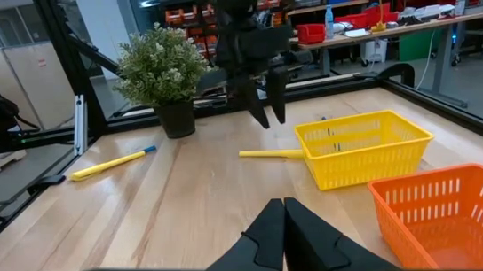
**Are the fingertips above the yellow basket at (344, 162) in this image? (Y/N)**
N.

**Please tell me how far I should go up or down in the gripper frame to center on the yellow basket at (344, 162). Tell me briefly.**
Shift 0.067 meters down.

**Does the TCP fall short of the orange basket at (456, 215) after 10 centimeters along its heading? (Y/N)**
Y

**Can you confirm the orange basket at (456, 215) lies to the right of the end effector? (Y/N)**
Y

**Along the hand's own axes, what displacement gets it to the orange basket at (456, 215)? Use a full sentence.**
You'd move 0.195 meters to the right, 0.097 meters down and 0.153 meters forward.

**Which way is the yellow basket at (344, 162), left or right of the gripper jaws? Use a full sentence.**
Relative to the end effector, the yellow basket at (344, 162) falls on the right.

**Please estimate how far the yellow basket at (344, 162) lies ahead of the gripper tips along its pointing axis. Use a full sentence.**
Along the tool axis, the yellow basket at (344, 162) sits beyond the tool tip by 0.224 meters.

